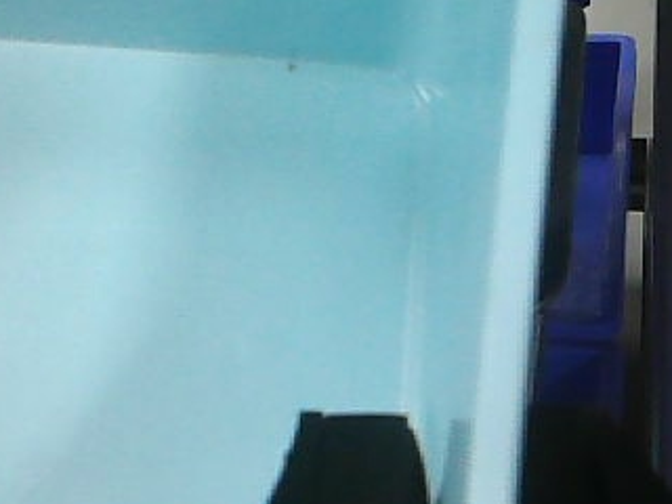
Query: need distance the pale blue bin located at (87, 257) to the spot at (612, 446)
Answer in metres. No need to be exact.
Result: 0.14 m
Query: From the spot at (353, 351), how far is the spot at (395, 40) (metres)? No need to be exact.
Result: 0.06 m
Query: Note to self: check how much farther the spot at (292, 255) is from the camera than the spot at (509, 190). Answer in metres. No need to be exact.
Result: 0.11 m
